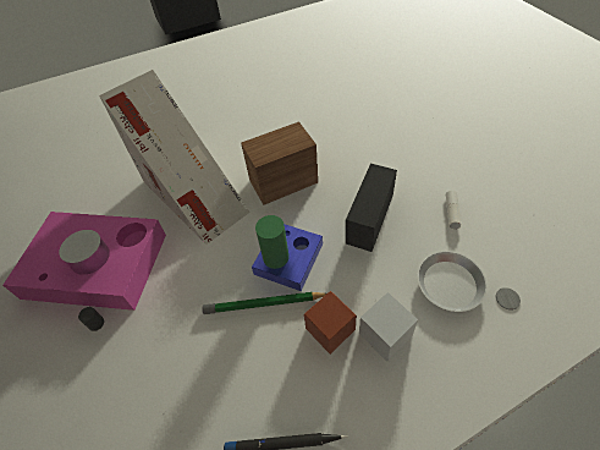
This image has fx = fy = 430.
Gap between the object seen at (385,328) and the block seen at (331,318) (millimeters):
5
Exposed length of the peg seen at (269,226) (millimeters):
59
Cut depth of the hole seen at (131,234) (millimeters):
17
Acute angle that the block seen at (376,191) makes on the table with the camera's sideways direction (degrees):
67
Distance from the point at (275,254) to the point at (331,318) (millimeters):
89
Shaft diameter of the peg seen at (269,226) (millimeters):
29
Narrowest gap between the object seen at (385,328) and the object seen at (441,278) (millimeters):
36
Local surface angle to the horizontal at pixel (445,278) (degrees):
0
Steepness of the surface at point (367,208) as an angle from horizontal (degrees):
0
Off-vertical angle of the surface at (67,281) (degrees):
90
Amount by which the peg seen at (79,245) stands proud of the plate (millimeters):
24
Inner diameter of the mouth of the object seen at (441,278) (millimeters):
70
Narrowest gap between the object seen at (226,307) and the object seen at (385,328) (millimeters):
50
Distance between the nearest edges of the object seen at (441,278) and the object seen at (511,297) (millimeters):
16
